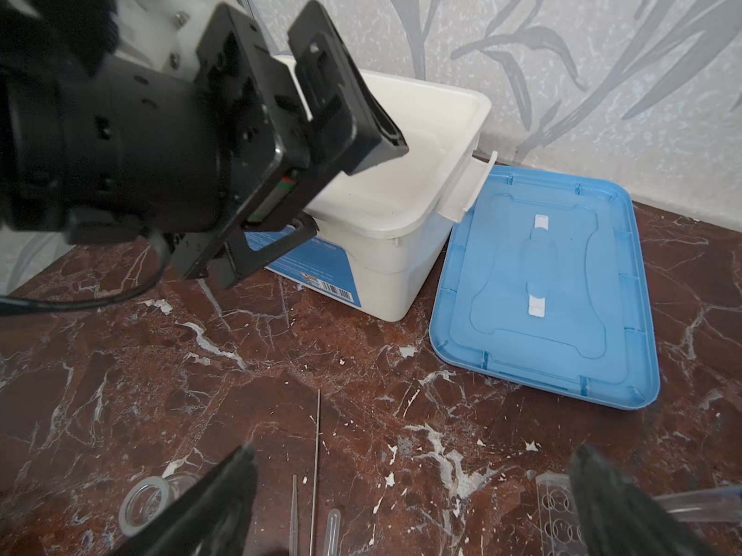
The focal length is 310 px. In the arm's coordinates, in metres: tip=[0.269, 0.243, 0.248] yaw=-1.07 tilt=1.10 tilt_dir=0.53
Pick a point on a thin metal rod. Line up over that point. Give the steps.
Thin metal rod: at (317, 466)
Where the gripper would land: (423, 504)
Offset right in the picture ≈ -0.104 m
Offset up in the picture ≈ 0.031 m
Picture right, in the arm's axes = (cos(yaw), sin(yaw)) = (cos(-1.07), sin(-1.07)) = (0.480, -0.877)
Picture up, in the arm's axes = (-sin(yaw), cos(yaw)) = (0.877, 0.480)
Move = offset right * picture right + offset up * picture up = -0.104 * (0.480, -0.877) + 0.031 * (0.877, 0.480) = (-0.023, 0.106) m
New position = tip + move = (0.269, 0.243) + (-0.023, 0.106) = (0.246, 0.349) m
Distance to move = sqrt((-0.023)^2 + 0.106^2) = 0.108 m
Lined up before the move (within 0.02 m)? 0.108 >= 0.02, so no
